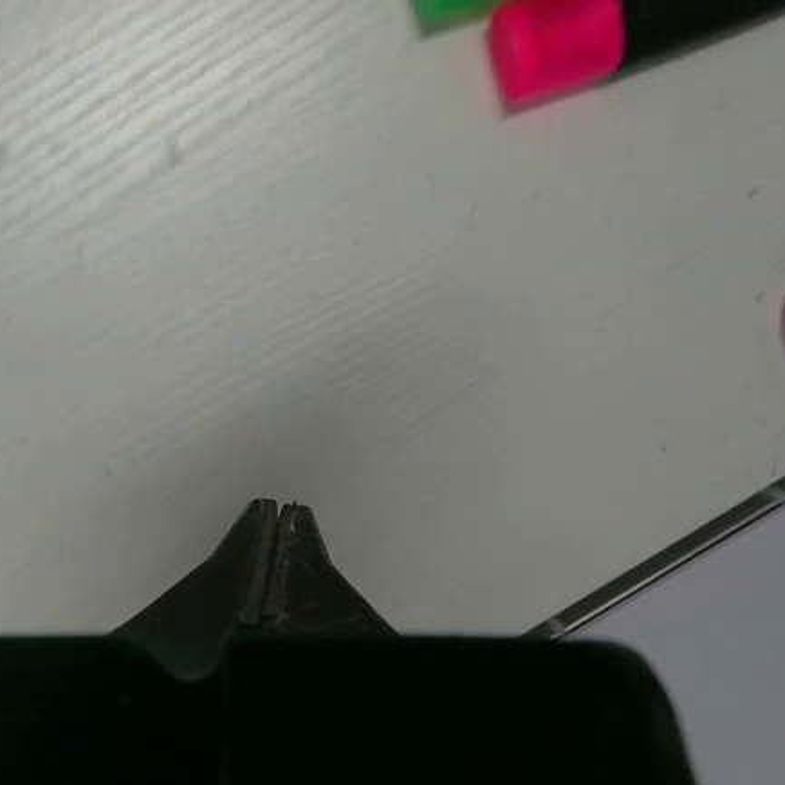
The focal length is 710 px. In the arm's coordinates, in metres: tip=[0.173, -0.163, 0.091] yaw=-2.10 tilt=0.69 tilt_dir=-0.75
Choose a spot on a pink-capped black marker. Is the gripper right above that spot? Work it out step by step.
Pink-capped black marker: at (554, 46)
Where the gripper would land: (247, 437)
Error right in the image ≈ 0.087 m
Error up in the image ≈ 0.115 m
Image right, in the arm's axes = (cos(yaw), sin(yaw)) = (cos(-2.10), sin(-2.10)) = (-0.505, -0.863)
Image up, in the arm's axes = (-sin(yaw), cos(yaw)) = (0.863, -0.505)
Move = error right * image right + error up * image up = 0.087 * (-0.505, -0.863) + 0.115 * (0.863, -0.505) = (0.055, -0.133) m
New position = tip + move = (0.173, -0.163) + (0.055, -0.133) = (0.228, -0.296) m
Length of the move = sqrt(0.055^2 + (-0.133)^2) = 0.144 m
Lined up (within 0.02 m)? 0.144 >= 0.02, so no
